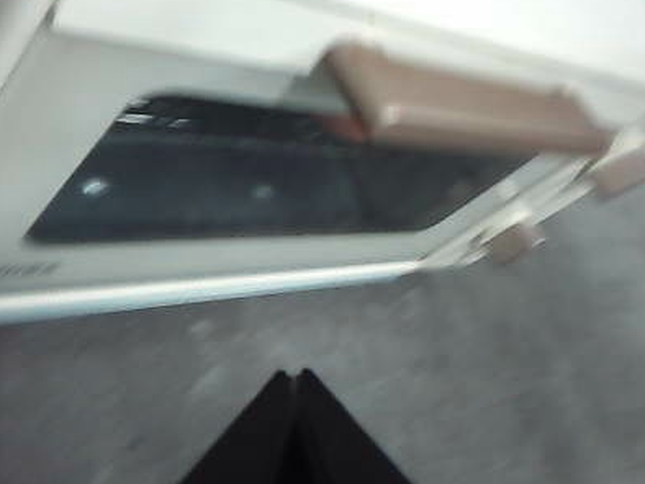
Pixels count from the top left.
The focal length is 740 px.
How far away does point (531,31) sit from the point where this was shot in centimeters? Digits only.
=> 25
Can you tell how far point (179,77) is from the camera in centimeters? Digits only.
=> 18
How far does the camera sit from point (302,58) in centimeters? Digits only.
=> 19
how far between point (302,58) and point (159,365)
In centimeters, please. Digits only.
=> 19
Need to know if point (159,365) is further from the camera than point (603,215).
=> no
